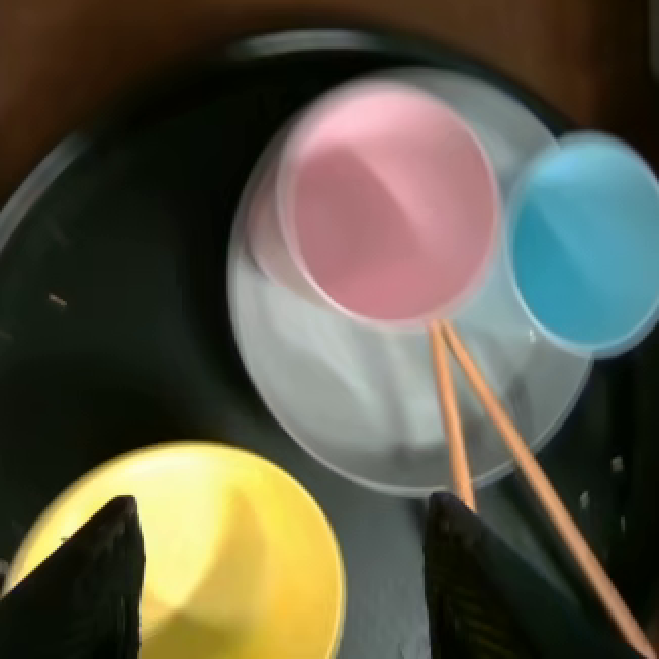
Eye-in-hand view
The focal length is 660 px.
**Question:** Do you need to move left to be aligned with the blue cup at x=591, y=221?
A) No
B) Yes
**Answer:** A

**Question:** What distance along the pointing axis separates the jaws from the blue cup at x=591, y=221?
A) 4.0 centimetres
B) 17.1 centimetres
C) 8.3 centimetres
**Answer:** B

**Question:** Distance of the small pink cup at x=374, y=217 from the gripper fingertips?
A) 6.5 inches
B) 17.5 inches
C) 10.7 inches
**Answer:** A

